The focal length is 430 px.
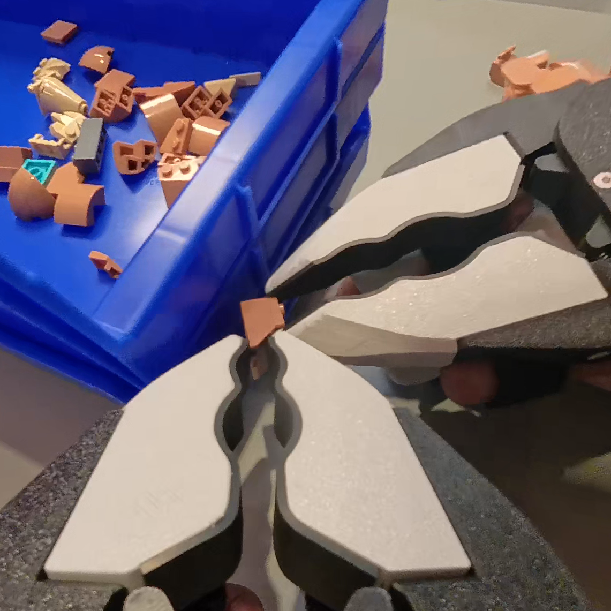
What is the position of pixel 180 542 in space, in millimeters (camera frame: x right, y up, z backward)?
(-20, -37, -61)

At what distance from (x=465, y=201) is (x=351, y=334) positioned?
0.06 meters

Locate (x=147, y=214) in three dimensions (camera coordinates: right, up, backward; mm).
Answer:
(-73, 39, -196)

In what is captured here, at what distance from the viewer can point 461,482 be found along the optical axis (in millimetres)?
77

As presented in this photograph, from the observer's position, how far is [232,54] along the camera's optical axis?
0.26 m

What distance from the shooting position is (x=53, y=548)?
0.06 m

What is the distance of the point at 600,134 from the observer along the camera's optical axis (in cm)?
14.9

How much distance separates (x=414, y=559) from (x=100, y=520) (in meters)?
0.05

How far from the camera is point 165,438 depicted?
8.2 cm

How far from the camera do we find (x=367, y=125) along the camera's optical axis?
26.6 centimetres

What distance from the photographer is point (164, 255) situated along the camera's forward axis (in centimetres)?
11.9

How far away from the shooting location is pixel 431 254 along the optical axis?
16.9cm

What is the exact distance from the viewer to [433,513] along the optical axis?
7.0cm

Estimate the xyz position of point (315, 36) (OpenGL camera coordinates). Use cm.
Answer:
(0.1, 9.3, -17.3)

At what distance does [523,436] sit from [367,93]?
0.601 feet
